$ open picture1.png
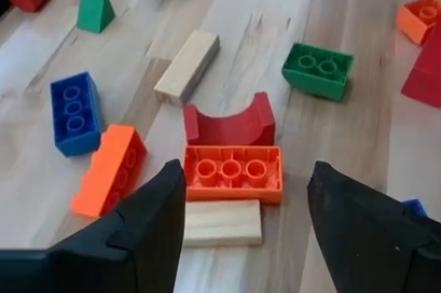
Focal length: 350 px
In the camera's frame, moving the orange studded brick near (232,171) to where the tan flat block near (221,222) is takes 0.3 inches left, 1.1 inches down and 0.7 inches back.
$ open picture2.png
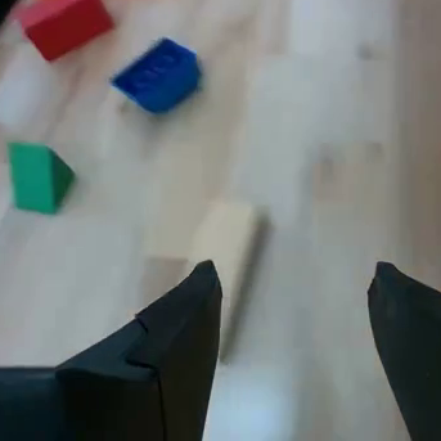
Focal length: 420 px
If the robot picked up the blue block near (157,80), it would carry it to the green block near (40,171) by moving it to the left in the frame.
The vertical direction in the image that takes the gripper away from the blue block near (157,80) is down.
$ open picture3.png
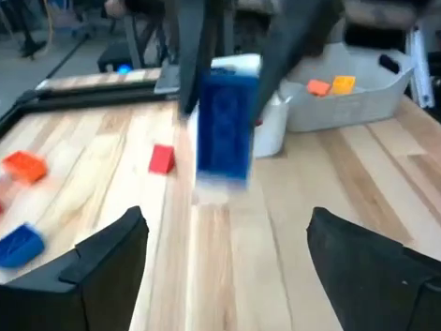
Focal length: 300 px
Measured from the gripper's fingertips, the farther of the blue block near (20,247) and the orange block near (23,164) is the orange block.
